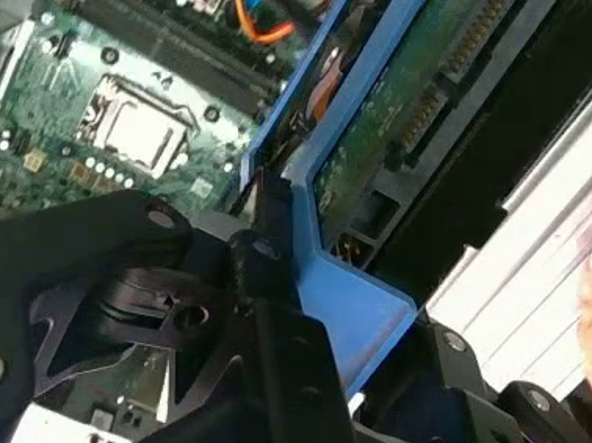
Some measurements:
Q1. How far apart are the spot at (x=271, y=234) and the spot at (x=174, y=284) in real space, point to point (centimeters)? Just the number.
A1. 3

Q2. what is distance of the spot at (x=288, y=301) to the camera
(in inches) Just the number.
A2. 4

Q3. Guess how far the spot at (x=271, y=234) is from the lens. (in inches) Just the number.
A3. 5

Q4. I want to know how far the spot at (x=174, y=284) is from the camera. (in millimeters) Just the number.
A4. 111

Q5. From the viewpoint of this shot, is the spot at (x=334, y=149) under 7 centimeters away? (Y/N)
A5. N

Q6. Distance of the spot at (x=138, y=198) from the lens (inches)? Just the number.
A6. 4

